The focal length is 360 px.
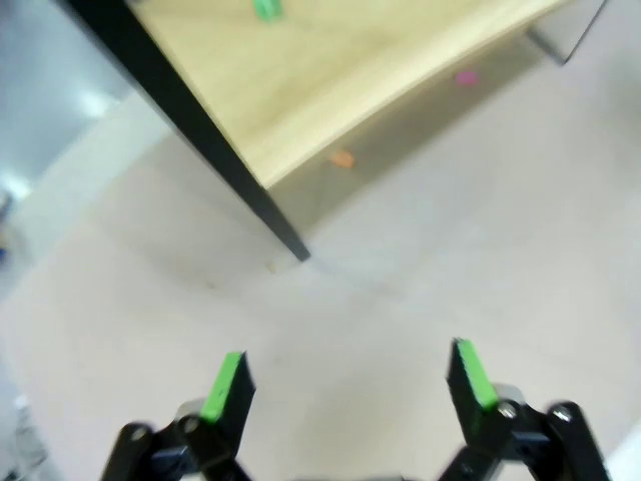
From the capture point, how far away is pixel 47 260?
34.7cm

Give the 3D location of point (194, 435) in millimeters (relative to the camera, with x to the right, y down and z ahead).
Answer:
(-35, 52, 86)

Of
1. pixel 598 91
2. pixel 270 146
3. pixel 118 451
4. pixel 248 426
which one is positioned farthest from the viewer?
pixel 598 91

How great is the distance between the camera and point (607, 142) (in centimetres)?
31.8

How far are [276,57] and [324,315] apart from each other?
212mm

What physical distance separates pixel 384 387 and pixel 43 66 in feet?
2.128

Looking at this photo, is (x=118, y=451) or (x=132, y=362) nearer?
(x=118, y=451)

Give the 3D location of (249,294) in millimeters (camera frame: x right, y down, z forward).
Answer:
(-64, 43, 321)

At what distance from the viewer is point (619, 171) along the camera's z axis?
31.1 centimetres

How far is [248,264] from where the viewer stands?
32.6 cm

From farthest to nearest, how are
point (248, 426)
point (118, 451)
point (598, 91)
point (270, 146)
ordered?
point (598, 91) → point (248, 426) → point (270, 146) → point (118, 451)

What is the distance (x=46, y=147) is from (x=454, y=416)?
58.2cm

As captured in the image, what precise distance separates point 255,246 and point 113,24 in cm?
27.6

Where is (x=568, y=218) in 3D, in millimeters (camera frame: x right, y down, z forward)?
(251, -28, 309)

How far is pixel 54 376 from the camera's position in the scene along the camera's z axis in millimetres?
318

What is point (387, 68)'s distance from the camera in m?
0.172

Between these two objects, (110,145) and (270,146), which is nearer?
(270,146)

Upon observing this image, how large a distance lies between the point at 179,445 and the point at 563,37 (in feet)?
1.831

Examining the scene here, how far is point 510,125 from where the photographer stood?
330 millimetres

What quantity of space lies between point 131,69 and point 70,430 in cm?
42.0

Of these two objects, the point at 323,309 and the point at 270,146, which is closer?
the point at 270,146

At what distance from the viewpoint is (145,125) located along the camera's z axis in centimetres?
36.7

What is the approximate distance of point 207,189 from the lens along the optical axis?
1.130 feet
